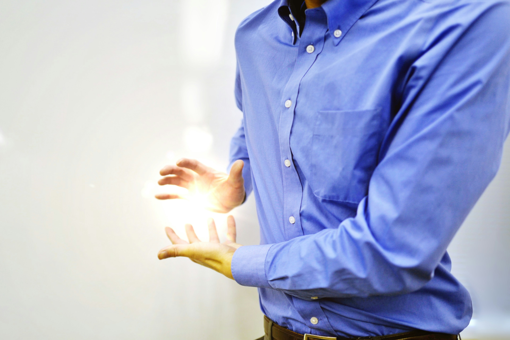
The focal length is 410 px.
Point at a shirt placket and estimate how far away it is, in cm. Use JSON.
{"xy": [289, 170], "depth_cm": 72.2}
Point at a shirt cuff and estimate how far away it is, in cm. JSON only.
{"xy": [251, 265], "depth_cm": 67.5}
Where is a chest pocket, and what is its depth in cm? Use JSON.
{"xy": [344, 153], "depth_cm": 64.6}
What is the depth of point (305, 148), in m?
0.688
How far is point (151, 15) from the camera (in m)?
1.015
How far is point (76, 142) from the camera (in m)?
0.968
